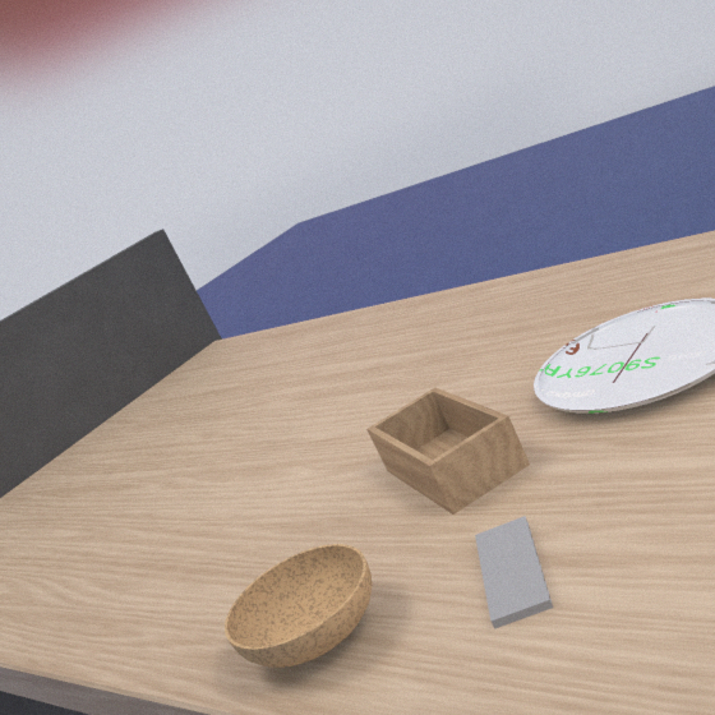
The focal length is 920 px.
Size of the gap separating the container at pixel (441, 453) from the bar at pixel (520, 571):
0.040 m
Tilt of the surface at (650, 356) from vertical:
90 deg
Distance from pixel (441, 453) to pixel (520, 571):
0.162 m
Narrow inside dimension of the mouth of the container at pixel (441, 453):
0.047 m
